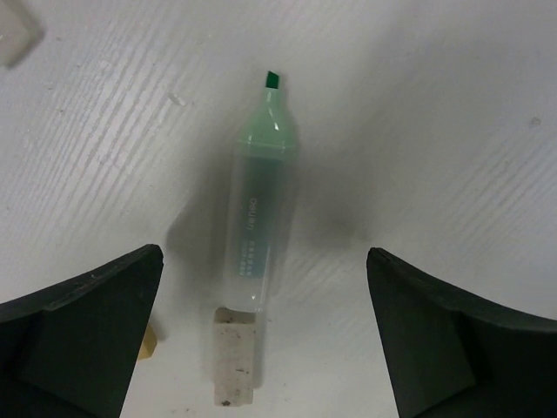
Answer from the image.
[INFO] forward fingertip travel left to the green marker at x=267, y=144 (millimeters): 28
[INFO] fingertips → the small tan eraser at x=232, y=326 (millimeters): 41
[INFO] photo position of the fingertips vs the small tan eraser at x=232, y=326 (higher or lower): higher
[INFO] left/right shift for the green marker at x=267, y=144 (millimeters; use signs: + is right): 2
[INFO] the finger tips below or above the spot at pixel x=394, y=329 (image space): above
